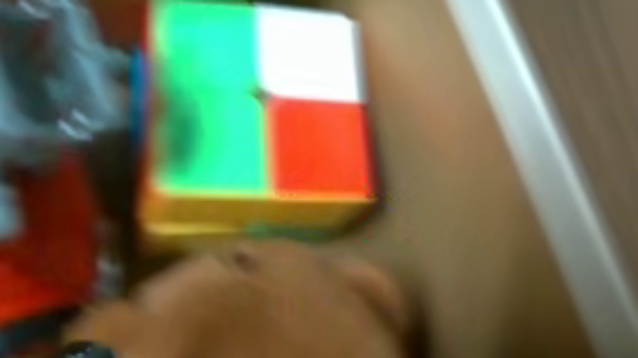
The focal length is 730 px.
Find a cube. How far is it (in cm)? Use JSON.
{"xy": [260, 147], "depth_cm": 16.6}
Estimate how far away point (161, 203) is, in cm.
15.8
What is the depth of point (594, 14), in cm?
31.0
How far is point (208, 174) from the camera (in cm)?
15.9
